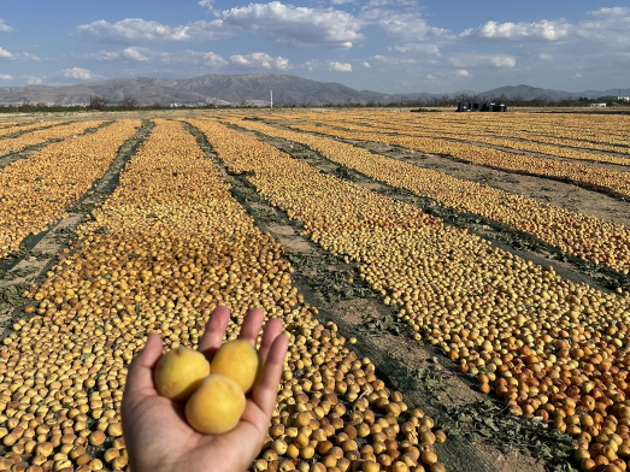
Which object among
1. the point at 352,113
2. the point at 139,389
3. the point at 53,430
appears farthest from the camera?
the point at 352,113

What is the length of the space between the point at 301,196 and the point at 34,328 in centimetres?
766

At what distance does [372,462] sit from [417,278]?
3.79 metres

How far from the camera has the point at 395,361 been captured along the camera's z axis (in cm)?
475

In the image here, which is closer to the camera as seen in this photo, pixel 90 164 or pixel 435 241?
pixel 435 241

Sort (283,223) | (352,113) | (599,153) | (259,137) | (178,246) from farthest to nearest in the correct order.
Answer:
(352,113)
(259,137)
(599,153)
(283,223)
(178,246)

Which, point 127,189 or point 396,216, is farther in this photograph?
point 127,189

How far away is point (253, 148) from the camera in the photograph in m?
20.2

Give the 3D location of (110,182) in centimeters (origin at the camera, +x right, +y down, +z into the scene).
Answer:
(-654, -172, 1361)

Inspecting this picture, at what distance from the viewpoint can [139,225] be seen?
915 cm

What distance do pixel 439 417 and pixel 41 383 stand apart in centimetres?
379

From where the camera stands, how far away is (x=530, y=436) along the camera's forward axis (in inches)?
149

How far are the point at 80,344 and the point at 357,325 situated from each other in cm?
327

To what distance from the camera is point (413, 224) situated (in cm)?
942

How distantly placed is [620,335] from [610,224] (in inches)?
209

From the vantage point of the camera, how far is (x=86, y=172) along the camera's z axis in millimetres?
14614

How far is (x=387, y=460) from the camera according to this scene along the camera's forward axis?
3.36m

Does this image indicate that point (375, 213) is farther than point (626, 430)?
Yes

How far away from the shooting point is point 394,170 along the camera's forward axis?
1548 centimetres

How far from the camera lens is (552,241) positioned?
27.9 feet

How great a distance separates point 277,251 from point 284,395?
4.03 meters

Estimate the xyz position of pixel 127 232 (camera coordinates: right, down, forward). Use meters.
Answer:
(-3.81, -0.06, 8.65)

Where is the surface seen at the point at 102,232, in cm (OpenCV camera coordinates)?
(-431, -6, 868)
